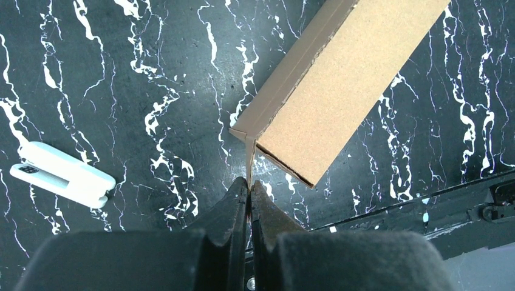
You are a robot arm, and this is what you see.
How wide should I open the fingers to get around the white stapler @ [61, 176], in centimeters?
About 4.6 centimetres

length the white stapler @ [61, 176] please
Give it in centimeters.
About 9.8 centimetres

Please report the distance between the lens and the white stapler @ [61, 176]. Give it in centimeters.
About 30.5 centimetres

